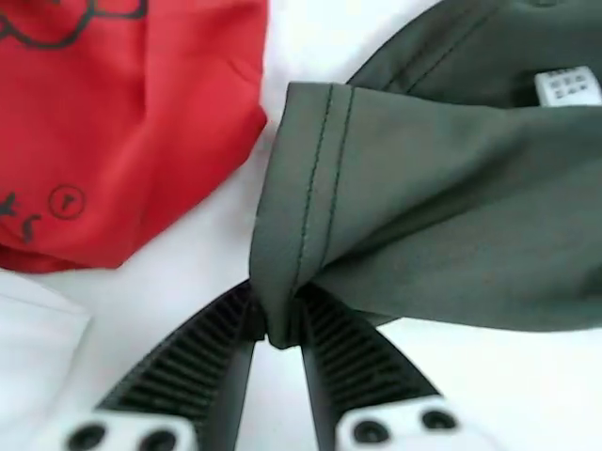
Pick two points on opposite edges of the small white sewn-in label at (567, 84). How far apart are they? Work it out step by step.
Actual size ≈ 1.2 cm
Endpoints: (567, 68), (569, 106)
Size in pixels = √((569 − 567)² + (106 − 68)²) = 38 px
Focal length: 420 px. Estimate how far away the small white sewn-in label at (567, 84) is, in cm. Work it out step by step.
Depth = focal length × actual size ÷ size in pixels = 420 × 1.2 ÷ 38 = 13.3 cm
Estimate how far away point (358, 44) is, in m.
0.15
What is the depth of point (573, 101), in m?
0.13
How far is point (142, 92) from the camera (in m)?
0.13
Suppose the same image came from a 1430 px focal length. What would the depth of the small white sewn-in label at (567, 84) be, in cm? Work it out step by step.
Depth = focal length × actual size ÷ size in pixels = 1430 × 1.2 ÷ 38 = 45.2 cm
